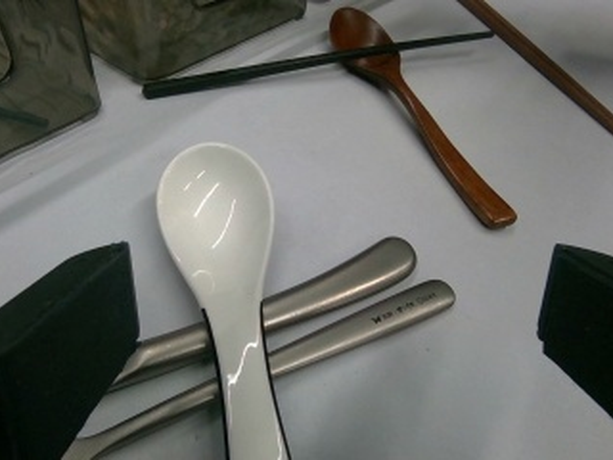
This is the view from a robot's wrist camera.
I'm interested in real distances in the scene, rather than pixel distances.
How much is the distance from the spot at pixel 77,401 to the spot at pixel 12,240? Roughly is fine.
11 cm
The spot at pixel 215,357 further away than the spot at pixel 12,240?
no
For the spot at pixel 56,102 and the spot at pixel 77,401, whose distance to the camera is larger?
the spot at pixel 56,102
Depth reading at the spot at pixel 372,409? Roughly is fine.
13 cm
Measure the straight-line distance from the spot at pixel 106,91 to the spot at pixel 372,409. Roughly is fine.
19 cm
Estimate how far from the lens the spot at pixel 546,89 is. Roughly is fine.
29 cm
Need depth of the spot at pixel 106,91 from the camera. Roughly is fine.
21 cm
